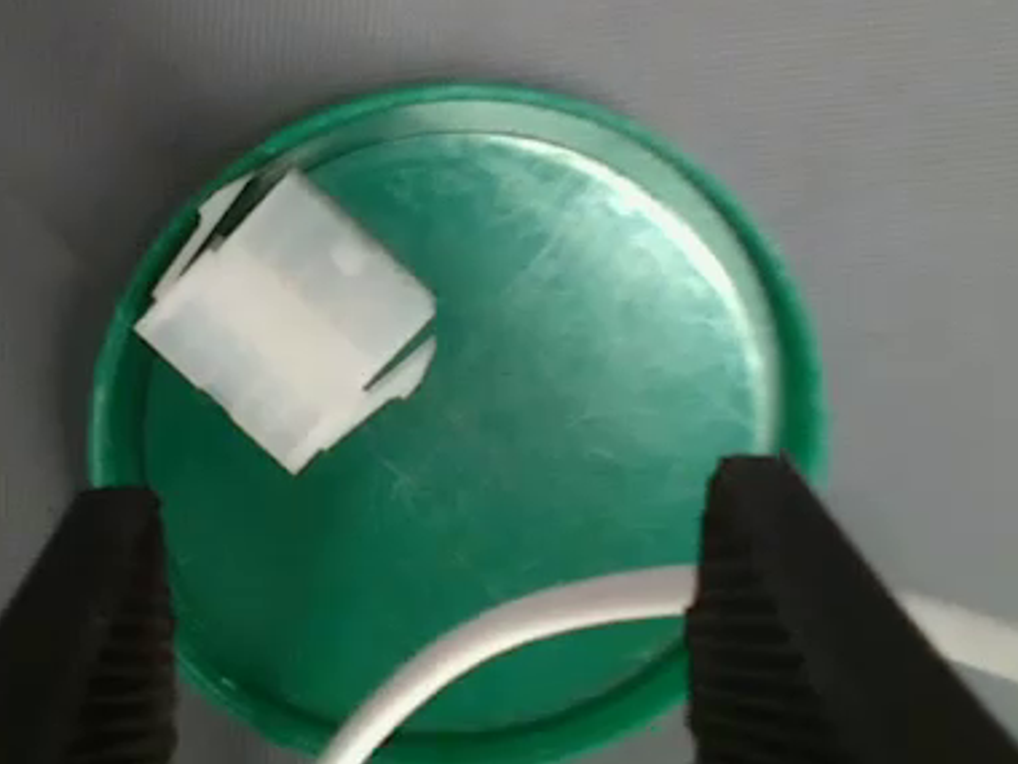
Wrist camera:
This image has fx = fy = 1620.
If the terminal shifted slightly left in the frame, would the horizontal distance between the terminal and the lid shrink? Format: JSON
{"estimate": "no"}
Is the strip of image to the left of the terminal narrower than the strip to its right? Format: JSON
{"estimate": "yes"}
